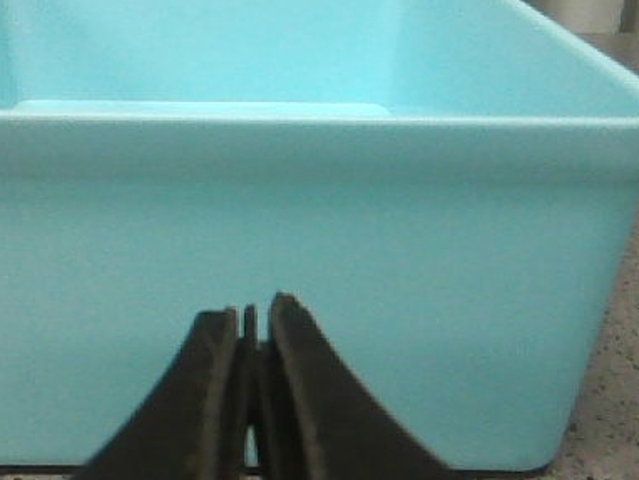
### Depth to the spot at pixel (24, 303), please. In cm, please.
18.5 centimetres.

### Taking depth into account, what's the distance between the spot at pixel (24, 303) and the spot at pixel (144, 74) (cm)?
29.8 centimetres.

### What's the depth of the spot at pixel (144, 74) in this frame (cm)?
46.0 centimetres.

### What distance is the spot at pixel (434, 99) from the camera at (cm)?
37.1 centimetres.

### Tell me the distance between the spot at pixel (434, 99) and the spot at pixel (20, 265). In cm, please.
23.5 centimetres.

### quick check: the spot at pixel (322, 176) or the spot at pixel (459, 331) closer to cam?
The spot at pixel (322, 176).

